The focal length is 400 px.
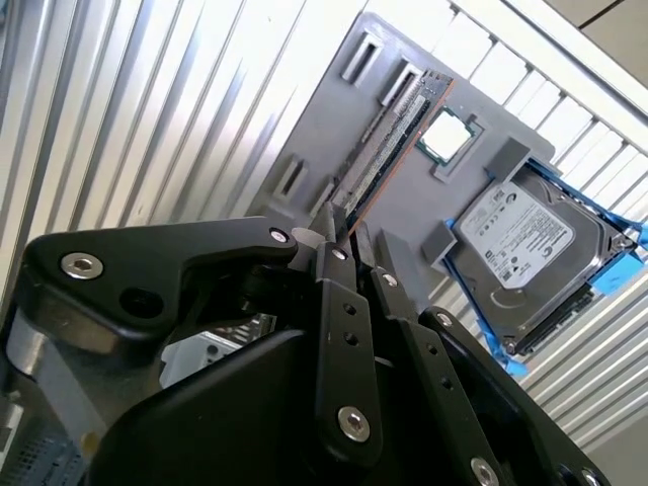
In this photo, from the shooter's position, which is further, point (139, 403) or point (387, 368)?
point (387, 368)

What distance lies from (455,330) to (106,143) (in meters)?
0.339

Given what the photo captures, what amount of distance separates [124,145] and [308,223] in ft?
0.570

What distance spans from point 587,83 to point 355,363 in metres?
0.364

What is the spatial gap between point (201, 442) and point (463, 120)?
1.071 feet

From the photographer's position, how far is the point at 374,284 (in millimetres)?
118

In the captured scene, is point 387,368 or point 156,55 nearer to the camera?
point 387,368

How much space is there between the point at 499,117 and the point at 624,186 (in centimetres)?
15.1

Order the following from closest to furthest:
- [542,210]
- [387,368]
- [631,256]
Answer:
[387,368], [631,256], [542,210]

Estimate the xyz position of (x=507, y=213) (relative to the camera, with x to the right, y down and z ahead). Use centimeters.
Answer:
(14.5, -2.3, 31.4)

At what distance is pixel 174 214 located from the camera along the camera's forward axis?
14.76 inches

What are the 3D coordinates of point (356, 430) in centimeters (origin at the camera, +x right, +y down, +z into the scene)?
(0.5, 2.9, 6.2)

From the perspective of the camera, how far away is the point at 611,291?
23.4 cm

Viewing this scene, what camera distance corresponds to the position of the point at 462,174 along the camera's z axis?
0.355 metres

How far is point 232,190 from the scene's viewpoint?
1.199 ft

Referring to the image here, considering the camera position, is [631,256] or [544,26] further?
[544,26]

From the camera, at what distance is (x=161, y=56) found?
31.0cm

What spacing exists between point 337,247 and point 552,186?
0.238 m

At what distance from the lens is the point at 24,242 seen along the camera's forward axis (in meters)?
0.388

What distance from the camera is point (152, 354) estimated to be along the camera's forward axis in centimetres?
6.6

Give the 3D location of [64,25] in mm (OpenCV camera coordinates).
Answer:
(-196, -164, 300)

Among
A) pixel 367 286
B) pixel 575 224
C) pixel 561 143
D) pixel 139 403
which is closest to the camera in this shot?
pixel 139 403

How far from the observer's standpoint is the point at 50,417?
7.5 cm
